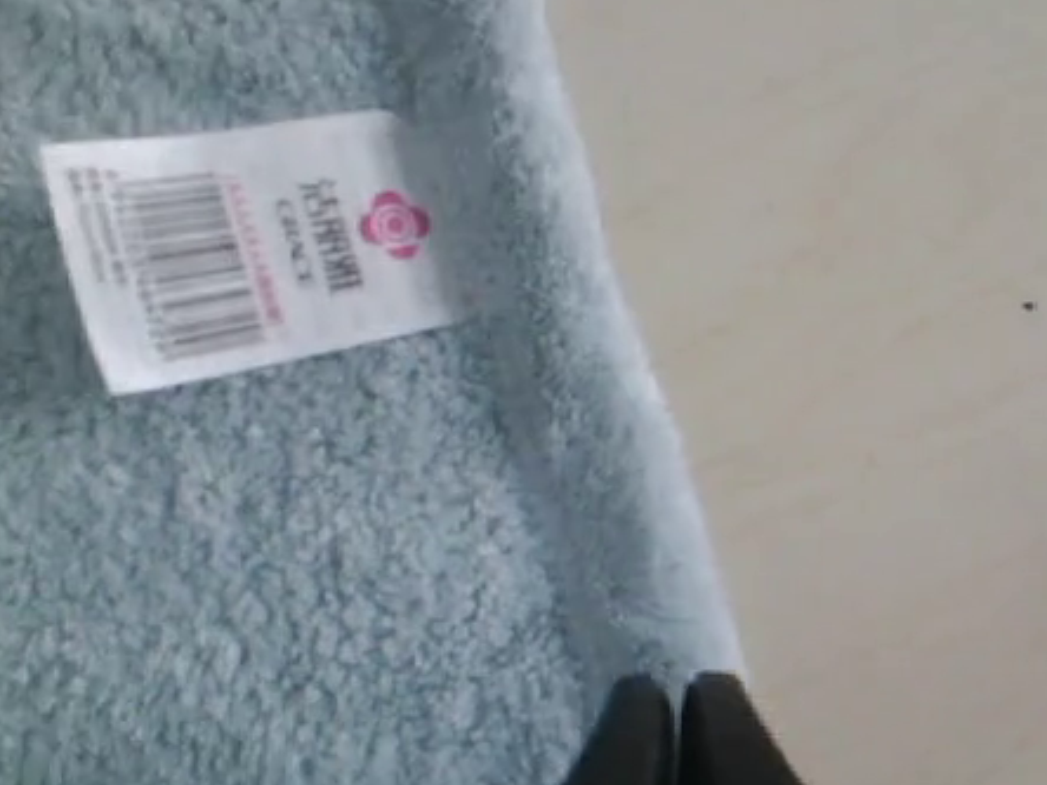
[request] I'm about to grab the white barcode label. How wide is it?
[reply] Looks like 3.2 cm.
[request] What is the longest dimension of the white barcode label?
[reply] Roughly 4.7 cm.
